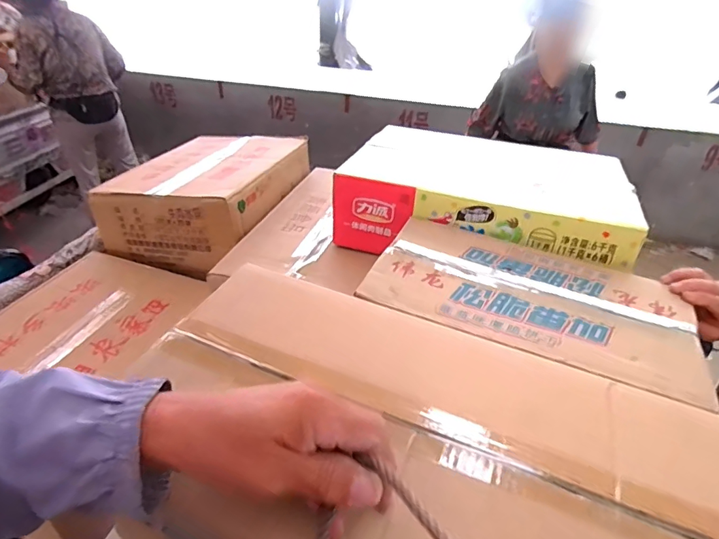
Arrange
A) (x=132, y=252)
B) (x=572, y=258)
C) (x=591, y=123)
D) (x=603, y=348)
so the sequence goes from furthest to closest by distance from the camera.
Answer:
(x=591, y=123) > (x=132, y=252) > (x=572, y=258) > (x=603, y=348)

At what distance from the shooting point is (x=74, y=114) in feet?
7.912

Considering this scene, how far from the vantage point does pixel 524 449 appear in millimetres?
338

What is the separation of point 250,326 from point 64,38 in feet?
8.531

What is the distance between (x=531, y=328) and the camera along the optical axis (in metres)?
0.520

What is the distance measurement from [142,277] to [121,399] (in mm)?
591

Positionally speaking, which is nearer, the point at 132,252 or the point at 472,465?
the point at 472,465

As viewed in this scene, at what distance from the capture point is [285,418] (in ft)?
0.875

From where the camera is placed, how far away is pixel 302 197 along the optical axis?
3.247 ft

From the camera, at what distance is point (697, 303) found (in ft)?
1.879

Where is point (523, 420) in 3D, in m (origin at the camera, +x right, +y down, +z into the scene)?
(0.134, 0.123, 0.372)

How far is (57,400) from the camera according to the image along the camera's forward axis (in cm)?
28.4

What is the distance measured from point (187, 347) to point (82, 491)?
0.157 meters

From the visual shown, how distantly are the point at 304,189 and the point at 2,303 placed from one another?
590mm

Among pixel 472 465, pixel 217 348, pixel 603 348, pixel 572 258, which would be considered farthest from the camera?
pixel 572 258

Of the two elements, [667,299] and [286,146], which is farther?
[286,146]

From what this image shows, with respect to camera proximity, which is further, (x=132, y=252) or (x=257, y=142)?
(x=257, y=142)

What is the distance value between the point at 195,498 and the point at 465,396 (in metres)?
0.225

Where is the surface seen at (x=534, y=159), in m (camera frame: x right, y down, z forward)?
(0.319, -0.200, 0.832)

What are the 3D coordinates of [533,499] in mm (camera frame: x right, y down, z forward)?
(121, 159, 316)

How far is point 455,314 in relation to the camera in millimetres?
531

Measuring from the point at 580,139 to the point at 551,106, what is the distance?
26.0cm

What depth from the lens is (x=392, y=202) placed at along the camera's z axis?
2.364 ft
